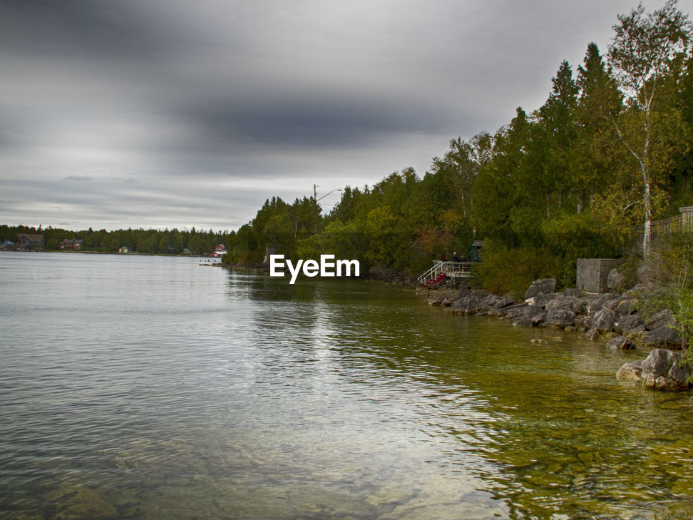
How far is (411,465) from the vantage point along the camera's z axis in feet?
28.4

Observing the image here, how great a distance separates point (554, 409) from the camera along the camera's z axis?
38.2 ft

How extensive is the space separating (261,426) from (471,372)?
7256 mm

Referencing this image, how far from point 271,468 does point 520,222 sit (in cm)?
4301

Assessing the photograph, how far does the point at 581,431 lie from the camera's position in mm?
10063

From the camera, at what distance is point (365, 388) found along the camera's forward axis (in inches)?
555

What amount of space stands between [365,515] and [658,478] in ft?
13.8

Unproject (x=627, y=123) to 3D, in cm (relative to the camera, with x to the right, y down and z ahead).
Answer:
(1680, -820, 3381)

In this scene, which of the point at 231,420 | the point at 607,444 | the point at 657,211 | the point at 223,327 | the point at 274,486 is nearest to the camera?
the point at 274,486

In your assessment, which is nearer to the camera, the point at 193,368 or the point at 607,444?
the point at 607,444

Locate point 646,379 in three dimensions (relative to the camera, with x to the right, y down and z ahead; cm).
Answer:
(733, 293, 1371)

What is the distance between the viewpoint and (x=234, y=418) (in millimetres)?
11327

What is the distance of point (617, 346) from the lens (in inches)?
783

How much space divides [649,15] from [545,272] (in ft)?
55.8

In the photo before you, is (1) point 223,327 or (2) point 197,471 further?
(1) point 223,327

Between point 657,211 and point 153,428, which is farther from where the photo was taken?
point 657,211

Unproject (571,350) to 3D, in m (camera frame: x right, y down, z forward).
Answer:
(7.87, 3.17, 19.81)

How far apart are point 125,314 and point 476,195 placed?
3658cm

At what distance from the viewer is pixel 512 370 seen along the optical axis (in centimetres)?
1617

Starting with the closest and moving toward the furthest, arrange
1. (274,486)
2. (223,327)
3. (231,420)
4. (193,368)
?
(274,486)
(231,420)
(193,368)
(223,327)

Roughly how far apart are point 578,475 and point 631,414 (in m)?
3.96

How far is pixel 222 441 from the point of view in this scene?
9.87 metres

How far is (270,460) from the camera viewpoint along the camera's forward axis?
29.3 feet
